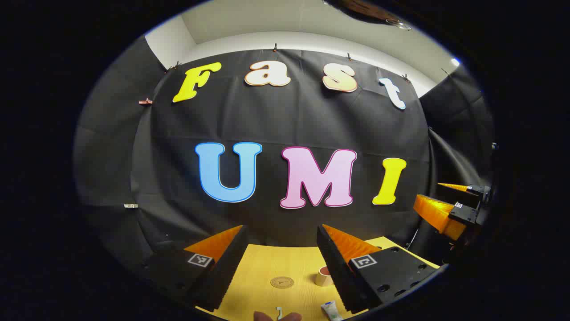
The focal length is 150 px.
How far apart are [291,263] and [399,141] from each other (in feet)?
3.03

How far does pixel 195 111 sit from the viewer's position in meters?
0.59

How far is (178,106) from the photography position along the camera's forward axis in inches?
23.17

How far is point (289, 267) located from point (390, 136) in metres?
0.90

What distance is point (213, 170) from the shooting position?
1.965ft

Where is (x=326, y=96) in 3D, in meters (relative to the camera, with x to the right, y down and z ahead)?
(0.209, -0.382, 0.619)

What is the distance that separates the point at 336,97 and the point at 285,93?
25.9cm

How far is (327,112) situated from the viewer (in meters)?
0.62

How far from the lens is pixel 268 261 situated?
1.784 ft

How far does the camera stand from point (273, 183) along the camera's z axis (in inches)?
24.51

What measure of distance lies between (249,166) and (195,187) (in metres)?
0.33

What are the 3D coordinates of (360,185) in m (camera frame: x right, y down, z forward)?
(0.377, 0.122, 0.628)

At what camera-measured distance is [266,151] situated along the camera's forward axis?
0.61 metres

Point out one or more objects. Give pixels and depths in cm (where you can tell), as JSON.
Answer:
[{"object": "desk", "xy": [262, 267], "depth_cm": 48.3}, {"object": "coaster", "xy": [282, 282]}]

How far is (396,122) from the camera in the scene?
600 millimetres
